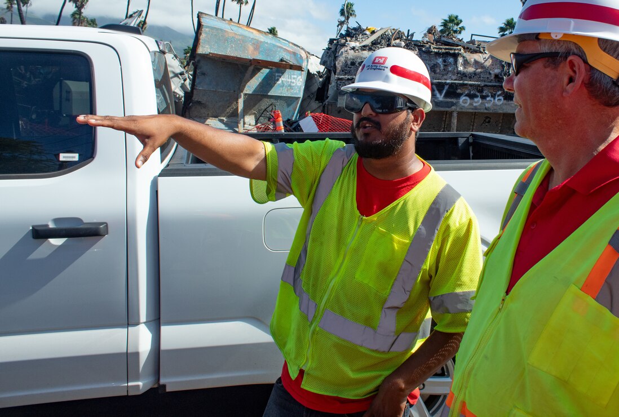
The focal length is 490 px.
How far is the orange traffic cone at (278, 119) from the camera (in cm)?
780.5
